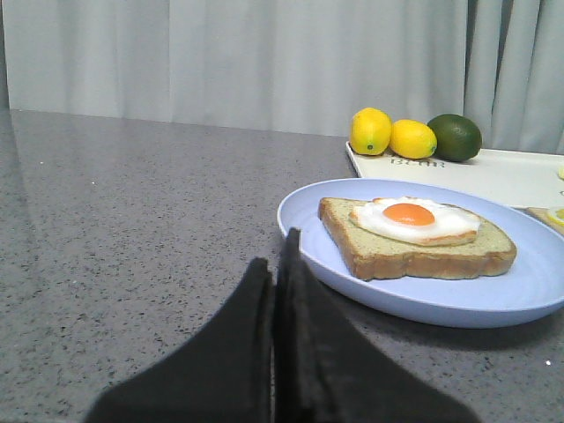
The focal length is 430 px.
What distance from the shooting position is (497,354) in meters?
0.252

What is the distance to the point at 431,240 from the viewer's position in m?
0.321

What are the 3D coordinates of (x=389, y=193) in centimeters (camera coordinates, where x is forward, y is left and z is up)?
(44.5, -10.9, -0.2)

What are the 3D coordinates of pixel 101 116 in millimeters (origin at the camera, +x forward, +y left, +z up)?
(782, 325, 135)

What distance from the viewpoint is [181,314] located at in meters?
0.265

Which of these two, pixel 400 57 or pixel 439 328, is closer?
pixel 439 328

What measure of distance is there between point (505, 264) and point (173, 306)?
0.793ft

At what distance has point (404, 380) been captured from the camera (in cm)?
6.5

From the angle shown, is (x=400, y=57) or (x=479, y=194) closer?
(x=479, y=194)

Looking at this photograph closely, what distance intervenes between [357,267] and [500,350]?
97 millimetres

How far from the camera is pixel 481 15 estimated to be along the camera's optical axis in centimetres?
70.7

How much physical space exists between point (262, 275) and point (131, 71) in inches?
28.43

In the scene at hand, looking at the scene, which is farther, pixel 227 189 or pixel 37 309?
pixel 227 189

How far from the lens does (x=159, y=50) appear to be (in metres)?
0.733

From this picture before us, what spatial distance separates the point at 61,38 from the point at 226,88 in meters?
0.286

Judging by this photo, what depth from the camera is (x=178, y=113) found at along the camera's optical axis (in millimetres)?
774

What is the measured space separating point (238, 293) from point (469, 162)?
64.0 centimetres

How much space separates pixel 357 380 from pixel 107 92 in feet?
2.609

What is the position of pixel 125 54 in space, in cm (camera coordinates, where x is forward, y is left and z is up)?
(73.7, 26.6, 23.3)

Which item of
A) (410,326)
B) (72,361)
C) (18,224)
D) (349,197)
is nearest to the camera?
(72,361)

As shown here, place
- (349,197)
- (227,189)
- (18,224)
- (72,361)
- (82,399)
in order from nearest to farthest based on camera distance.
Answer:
(82,399) → (72,361) → (18,224) → (349,197) → (227,189)

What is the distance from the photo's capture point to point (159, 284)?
0.965 feet

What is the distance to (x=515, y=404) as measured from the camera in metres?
0.218
